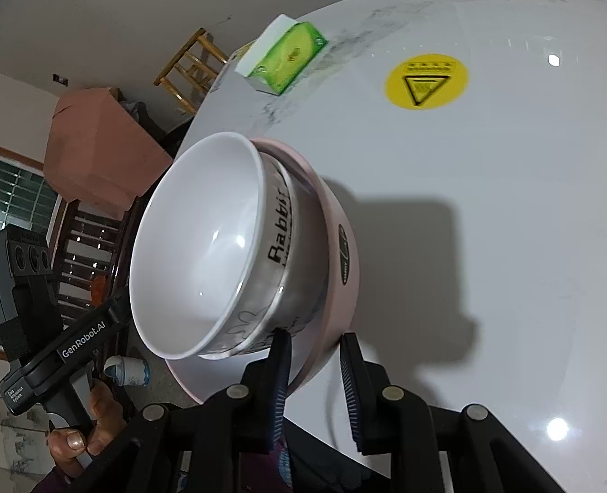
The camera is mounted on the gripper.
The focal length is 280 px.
Prompt: How far does the point at <476, 291> lie from the point of view of this shot? (Unit: m) Just the number.
Response: 0.171

Prompt: whether the point at <405, 67> is farther from the viewer than the point at <233, 113>
(Y/N)
Response: N.

Prompt: Estimate depth: the point at <123, 99>. (Unit: m) Just the number.
Response: 1.766

Prompt: How far is the point at <529, 226> from where the picture was taken? (Unit: m) Just the number.
Response: 0.155

Prompt: Is it the case that the point at <192, 337> lies farther from the camera than the point at <208, 59>? (Y/N)
Response: N.

Prompt: What's the straight distance from the point at <123, 99> over to the point at <233, 113>? (Unit: m) Just the number.
Response: 2.124

Prompt: What is the direct line distance between the point at <529, 226> and the point at <405, 67>? (Unit: m) Just the number.
Response: 0.232

